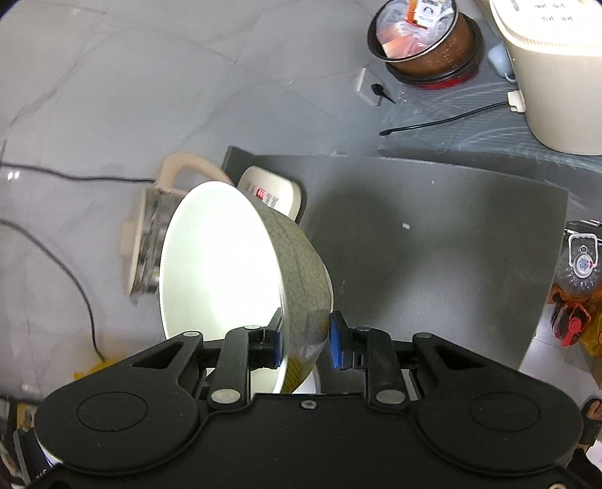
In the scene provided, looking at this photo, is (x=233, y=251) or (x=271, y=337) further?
(x=233, y=251)

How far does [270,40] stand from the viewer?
1.494ft

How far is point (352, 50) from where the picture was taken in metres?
0.588

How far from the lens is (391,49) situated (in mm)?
449

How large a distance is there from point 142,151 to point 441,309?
18.51 inches

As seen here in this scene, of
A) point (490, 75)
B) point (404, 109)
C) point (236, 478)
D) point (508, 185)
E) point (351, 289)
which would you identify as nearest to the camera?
point (236, 478)

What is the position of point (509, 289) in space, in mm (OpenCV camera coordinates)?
(156, 32, 175)

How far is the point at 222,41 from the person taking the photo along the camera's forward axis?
40.1cm

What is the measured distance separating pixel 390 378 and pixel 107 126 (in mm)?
487

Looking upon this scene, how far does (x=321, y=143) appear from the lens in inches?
24.05

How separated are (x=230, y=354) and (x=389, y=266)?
0.213 meters

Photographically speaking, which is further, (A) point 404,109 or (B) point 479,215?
(A) point 404,109

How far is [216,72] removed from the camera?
1.369 ft

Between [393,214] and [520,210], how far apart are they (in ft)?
0.411

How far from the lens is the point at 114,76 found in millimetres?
306

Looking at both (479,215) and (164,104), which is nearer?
(479,215)

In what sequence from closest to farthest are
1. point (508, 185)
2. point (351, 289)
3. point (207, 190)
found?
point (207, 190) → point (508, 185) → point (351, 289)

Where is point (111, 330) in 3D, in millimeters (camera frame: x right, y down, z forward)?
(-367, 154, 413)

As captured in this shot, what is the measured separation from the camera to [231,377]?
6.4cm

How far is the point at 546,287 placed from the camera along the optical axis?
15.2 centimetres

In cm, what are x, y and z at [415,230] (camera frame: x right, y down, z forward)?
(10.0, -1.6, 24.6)

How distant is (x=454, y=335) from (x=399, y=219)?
0.397 ft

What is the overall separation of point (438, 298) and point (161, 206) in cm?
30.8
